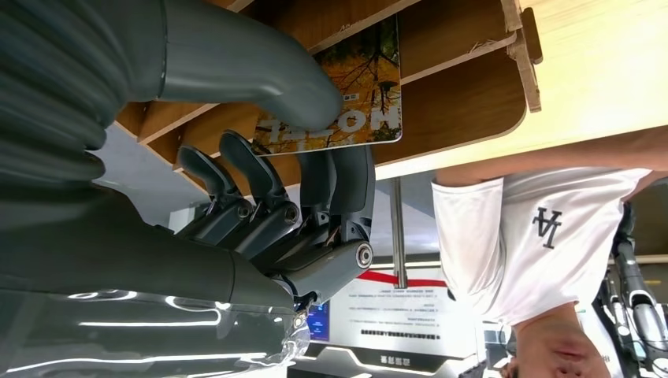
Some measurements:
Q: How far away does pixel 559,279 sit from the point where this was shot in centimeters? Format: JSON
A: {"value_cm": 61.3}
Q: From pixel 603,309, how far is pixel 559,279 in centimeters? Format: JSON
A: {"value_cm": 116.6}
Q: what is distance of pixel 603,309 to the camera
Report lengths in centimeters. Format: JSON
A: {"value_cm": 144.0}
